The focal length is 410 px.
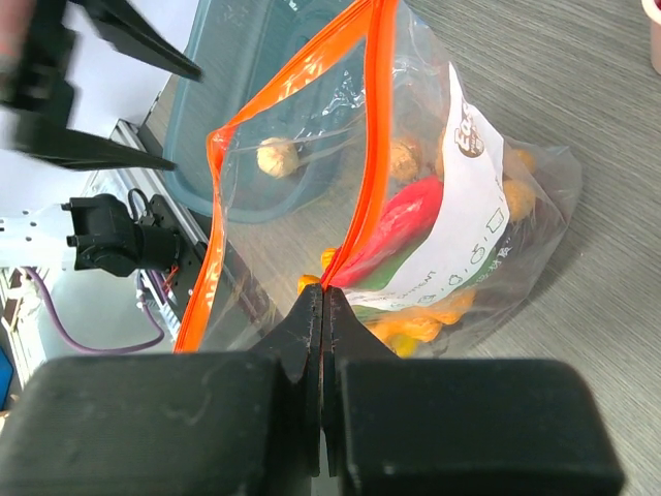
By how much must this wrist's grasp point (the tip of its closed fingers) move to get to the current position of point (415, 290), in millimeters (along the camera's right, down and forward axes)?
(39, 1, 26)

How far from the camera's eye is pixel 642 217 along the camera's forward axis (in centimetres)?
28.9

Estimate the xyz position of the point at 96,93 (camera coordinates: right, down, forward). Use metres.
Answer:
(-0.399, -0.261, 0.678)

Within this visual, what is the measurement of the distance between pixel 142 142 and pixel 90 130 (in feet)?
0.335

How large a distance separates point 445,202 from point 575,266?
0.214 meters

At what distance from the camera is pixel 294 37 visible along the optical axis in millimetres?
503

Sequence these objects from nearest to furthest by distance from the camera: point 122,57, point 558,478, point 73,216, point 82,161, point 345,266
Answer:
point 558,478 → point 345,266 → point 82,161 → point 73,216 → point 122,57

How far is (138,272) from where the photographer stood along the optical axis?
625 mm

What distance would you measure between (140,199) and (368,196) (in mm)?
624

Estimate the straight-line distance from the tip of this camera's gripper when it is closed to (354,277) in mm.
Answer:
14

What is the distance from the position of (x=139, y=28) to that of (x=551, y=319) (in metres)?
0.367

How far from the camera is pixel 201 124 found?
0.495 m

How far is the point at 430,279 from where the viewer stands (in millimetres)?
173

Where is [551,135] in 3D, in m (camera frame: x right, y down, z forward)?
(0.179, -0.091, 0.328)

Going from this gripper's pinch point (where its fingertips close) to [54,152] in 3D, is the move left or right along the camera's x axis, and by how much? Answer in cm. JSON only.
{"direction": "left", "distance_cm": 16.2}

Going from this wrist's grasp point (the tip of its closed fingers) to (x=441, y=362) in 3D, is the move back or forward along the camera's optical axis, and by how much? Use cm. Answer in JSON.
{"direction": "back", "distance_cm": 11.4}

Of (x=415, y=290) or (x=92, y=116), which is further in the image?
(x=92, y=116)

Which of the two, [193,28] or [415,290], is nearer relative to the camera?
[415,290]

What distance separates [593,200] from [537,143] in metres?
0.065

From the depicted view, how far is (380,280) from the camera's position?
158 millimetres

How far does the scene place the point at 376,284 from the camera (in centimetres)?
15.8

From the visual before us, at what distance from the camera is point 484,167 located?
165 mm

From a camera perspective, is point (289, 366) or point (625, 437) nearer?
point (289, 366)

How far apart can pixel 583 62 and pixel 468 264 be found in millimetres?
255

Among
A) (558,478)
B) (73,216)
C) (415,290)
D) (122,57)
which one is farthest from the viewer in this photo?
(122,57)

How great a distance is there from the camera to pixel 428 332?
0.269m

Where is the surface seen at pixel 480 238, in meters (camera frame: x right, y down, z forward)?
(0.064, -0.004, 0.173)
